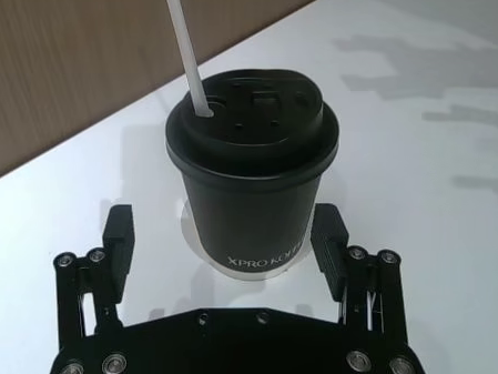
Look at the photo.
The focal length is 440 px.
Measure the width of the cup @ (x=251, y=162) from the image.
80 mm.

Actual length of the cup @ (x=251, y=162), please.
122 mm.

